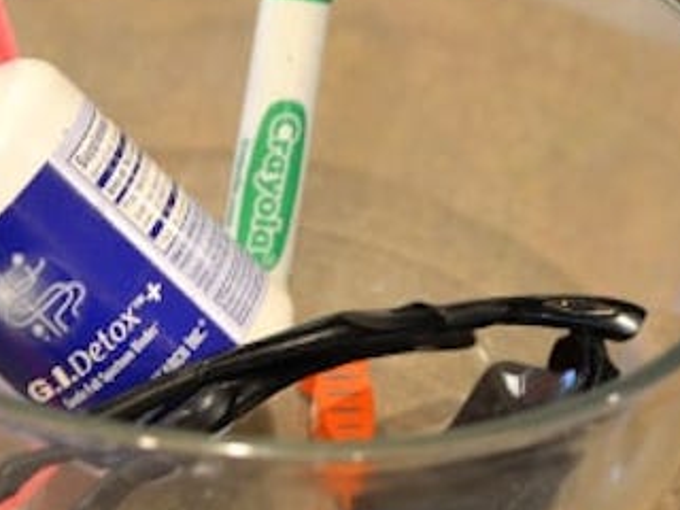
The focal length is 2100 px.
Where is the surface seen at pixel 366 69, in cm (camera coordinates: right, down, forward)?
(1, -6, 65)

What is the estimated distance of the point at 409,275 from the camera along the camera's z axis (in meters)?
0.59

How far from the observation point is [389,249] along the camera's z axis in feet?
1.96

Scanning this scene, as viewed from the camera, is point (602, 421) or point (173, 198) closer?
point (602, 421)

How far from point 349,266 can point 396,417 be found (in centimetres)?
8

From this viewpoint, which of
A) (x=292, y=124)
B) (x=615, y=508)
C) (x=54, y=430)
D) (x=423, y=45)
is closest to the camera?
(x=54, y=430)

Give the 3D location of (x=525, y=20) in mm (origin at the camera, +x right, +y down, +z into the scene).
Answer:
(57, -73, 655)

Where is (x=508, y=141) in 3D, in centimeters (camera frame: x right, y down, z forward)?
(5, -3, 63)

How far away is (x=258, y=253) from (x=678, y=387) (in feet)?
0.53

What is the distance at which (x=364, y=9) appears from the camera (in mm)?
661

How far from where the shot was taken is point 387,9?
2.17 feet

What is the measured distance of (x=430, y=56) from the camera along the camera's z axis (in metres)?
0.66

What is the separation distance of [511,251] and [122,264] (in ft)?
0.57

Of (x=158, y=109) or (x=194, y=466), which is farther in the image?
(x=158, y=109)

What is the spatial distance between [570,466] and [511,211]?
21 centimetres

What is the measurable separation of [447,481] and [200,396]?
0.23ft

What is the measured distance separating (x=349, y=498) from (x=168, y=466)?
3 centimetres

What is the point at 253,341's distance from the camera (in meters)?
0.47

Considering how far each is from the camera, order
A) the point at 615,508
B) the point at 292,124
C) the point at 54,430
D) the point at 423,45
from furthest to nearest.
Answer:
the point at 423,45 → the point at 292,124 → the point at 615,508 → the point at 54,430

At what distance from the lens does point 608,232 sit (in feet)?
1.94

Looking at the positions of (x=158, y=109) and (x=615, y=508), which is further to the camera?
(x=158, y=109)

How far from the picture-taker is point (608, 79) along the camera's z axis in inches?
24.4

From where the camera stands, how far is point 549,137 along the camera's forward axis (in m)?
0.63
